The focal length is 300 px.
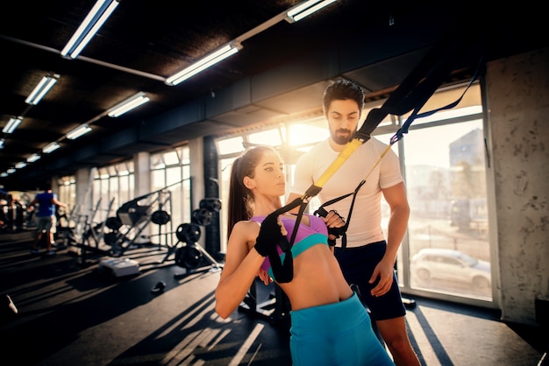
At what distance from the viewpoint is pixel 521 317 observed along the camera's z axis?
3.03 metres

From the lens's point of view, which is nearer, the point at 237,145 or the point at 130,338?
the point at 130,338

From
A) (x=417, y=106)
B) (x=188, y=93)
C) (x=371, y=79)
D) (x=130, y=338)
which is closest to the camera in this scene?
(x=417, y=106)

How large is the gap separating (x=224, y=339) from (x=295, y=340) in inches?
89.2

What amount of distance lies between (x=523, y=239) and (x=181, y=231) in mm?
4662

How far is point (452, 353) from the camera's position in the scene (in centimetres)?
257

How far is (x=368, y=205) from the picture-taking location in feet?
5.10

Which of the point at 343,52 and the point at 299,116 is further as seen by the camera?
the point at 299,116

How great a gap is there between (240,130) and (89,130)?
3.88 meters

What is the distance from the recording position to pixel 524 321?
302 cm

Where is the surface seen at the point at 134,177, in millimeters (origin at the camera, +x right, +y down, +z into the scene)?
(-4123, -168, 8922)

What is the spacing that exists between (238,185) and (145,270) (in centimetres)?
510

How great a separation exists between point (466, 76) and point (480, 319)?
2.75 meters

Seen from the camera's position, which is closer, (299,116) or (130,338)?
(130,338)

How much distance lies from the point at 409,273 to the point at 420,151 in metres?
1.65

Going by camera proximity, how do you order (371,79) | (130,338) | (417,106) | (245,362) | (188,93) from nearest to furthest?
(417,106) → (245,362) → (130,338) → (371,79) → (188,93)

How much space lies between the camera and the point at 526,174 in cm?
298

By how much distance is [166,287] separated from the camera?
4562mm

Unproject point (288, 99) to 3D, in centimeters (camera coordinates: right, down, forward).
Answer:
(19, -115, 417)

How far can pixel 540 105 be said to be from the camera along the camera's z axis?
293 centimetres

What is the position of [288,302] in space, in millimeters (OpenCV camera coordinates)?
(144, 1268, 3207)

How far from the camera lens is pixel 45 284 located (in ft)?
16.2

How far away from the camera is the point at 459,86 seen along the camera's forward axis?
3697mm
